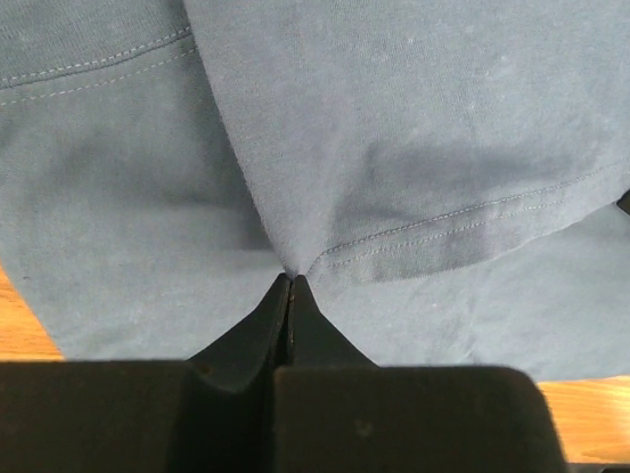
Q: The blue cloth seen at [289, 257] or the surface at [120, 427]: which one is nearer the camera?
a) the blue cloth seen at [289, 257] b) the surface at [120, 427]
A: b
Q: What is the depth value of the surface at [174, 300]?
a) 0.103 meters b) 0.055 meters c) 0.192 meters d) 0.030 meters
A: c
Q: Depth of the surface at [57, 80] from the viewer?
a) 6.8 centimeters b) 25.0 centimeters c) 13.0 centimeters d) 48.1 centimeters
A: c
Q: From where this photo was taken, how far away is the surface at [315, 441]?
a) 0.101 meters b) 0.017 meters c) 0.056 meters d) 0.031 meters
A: d
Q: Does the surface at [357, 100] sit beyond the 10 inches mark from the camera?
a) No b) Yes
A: a
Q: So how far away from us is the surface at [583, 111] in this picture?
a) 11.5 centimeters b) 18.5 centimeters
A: b
